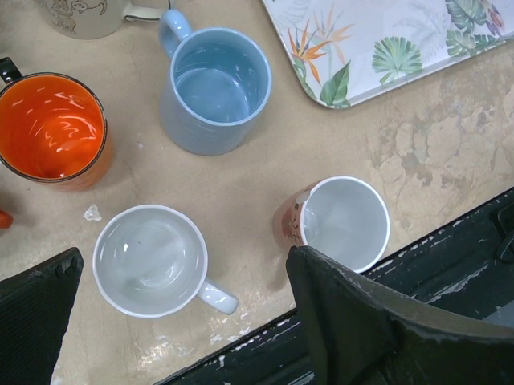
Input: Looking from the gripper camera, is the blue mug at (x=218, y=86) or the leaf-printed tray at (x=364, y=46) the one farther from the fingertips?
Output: leaf-printed tray
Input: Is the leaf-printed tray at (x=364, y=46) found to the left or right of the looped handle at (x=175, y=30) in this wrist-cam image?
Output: right
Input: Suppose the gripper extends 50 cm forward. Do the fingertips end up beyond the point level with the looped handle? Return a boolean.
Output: True
